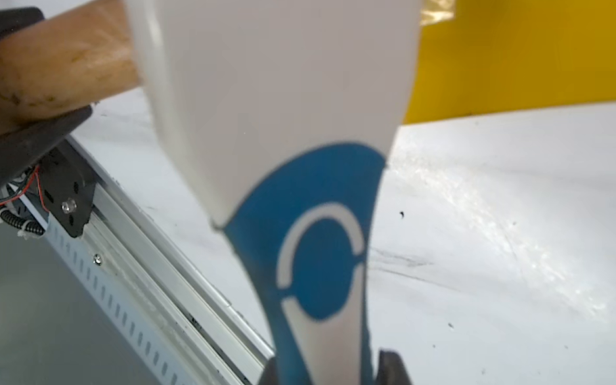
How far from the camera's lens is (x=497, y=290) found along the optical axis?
0.643 ft

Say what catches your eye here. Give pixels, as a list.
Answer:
- blue handle (325,270)

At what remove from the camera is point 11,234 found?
1.617 feet

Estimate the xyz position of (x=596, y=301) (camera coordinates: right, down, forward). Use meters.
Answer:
(0.113, 0.039, 0.174)

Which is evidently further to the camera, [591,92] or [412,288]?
[412,288]

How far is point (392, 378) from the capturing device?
78 mm

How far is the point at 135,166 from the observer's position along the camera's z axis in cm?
32.9

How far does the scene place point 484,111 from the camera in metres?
0.17

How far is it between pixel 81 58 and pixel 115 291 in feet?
1.09

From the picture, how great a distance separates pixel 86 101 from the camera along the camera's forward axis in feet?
0.35

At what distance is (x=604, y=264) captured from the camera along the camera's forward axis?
0.550 ft

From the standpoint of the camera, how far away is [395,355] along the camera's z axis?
82 millimetres

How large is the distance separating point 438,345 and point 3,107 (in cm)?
19.9

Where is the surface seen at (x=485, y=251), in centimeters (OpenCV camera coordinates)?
(7.8, 2.3, 19.3)

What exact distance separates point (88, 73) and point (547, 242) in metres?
0.17

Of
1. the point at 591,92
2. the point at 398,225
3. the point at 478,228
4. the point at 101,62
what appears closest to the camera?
the point at 101,62

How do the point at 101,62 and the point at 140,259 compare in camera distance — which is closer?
the point at 101,62
